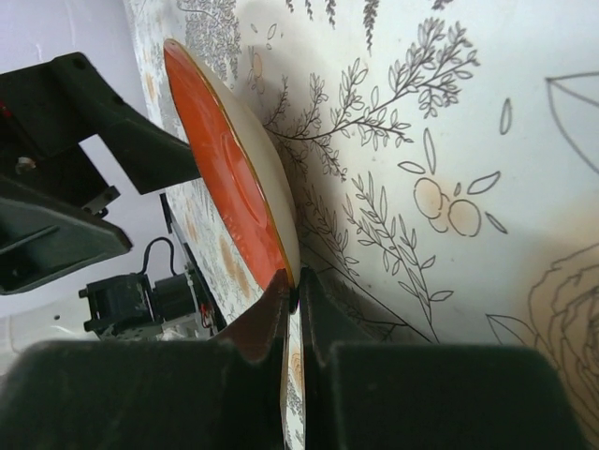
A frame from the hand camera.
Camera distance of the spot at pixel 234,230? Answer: 198 mm
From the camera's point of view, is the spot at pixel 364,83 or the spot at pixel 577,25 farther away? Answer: the spot at pixel 364,83
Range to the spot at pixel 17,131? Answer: 214 mm
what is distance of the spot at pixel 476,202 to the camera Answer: 72 mm
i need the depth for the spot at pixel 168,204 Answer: 758 mm
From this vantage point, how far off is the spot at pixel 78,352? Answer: 34 mm
